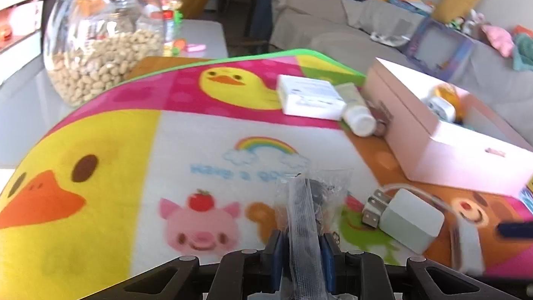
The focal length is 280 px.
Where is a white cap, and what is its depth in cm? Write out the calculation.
Position in the image: (363, 124)
Edge pixels: (351, 106), (370, 135)
Apparent span = √((370 − 351)² + (135 − 106)²) = 35 px
Real span ≈ 3.8 cm
Depth = focal length × real span / apparent span = 280 × 3.8 / 35 = 30.4 cm
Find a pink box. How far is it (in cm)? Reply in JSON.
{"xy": [493, 160], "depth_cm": 25.7}
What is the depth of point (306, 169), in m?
0.24
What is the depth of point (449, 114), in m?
0.39
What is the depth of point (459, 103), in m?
0.40
